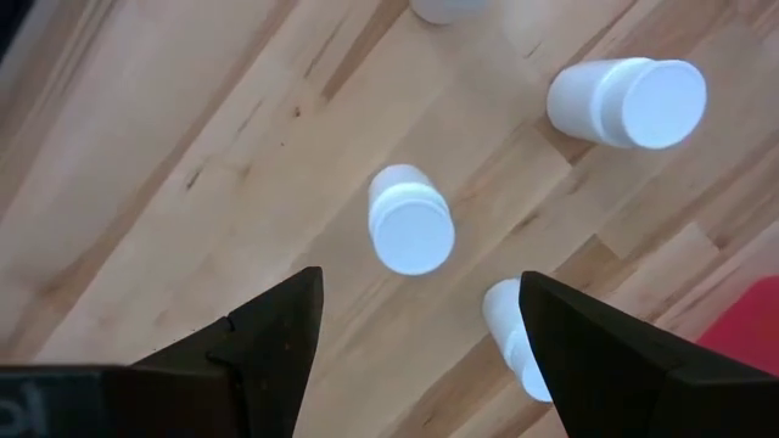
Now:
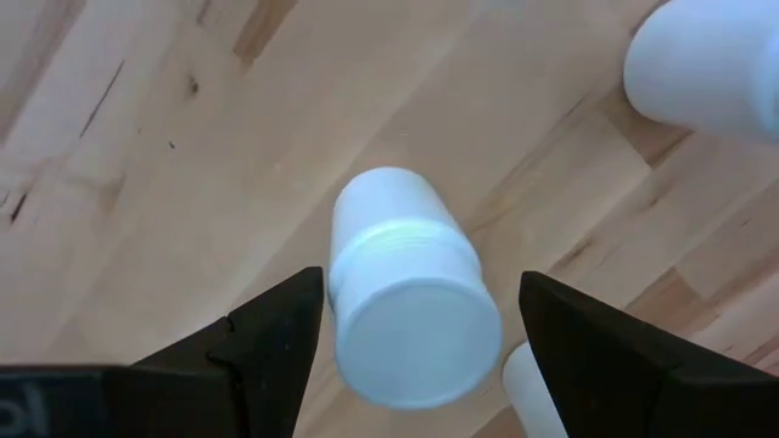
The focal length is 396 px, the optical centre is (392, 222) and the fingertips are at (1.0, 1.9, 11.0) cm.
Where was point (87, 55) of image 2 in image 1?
[244, 96]
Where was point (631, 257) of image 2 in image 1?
[564, 225]
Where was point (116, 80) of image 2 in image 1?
[257, 110]
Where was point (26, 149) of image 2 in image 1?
[204, 146]
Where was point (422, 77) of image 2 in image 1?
[424, 109]
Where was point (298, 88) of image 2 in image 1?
[355, 115]
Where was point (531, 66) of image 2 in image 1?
[489, 102]
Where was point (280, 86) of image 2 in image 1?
[345, 114]
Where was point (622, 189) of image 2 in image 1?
[554, 179]
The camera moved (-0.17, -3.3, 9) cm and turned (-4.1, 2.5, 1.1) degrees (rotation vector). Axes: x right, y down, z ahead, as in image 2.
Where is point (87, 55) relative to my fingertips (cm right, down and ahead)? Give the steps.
Match in image 1: (244, 96)
Lens distortion: small
Without the rotation = (244, 96) rotated by (4.1, -2.5, -1.1) degrees = (217, 65)
Shift in x = 217 - 87 = 130 px
Pixels from centre = 217 - 392 = -175 px
Depth = (focal length * move right - pixels from centre * move ahead) / shift = (396 * (-0.17) - (-175) * 9) / 130 = (-67.32 - (-1575)) / 130 = 1507.68 / 130 = 11.6 cm
Right of the camera ≈ -9.1 cm
Down from the camera ≈ -5.0 cm
From the fingertips = (right, down, depth) - fingertips = (-9.1, -5.0, 11.6) - (1.0, 1.9, 11.0) = (-10.1, -6.9, 0.6) cm
Would the fingertips close on that exact spot? no
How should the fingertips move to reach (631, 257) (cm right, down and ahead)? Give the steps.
Match in image 1: (564, 225)
Lens distortion: small
Without the rotation = (564, 225) rotated by (4.1, -2.5, -1.1) degrees = (544, 194)
Shift in x = 544 - 631 = -87 px
Pixels from centre = 544 - 392 = 152 px
Depth = (focal length * move right - pixels from centre * move ahead) / shift = (396 * (-0.17) - 152 * 9) / (-87) = (-67.32 - 1368) / (-87) = -1435.32 / (-87) = 16.5 cm
Right of the camera = (x - centre x) * depth / focal length = (631 - 392) * 16.5 / 396 = 10.0 cm
Down from the camera = (y - centre y) * depth / focal length = (257 - 222) * 16.5 / 396 = 1.5 cm
From the fingertips = (right, down, depth) - fingertips = (10.0, 1.5, 16.5) - (1.0, 1.9, 11.0) = (9.0, -0.4, 5.5) cm
Would the fingertips close on that exact spot? no
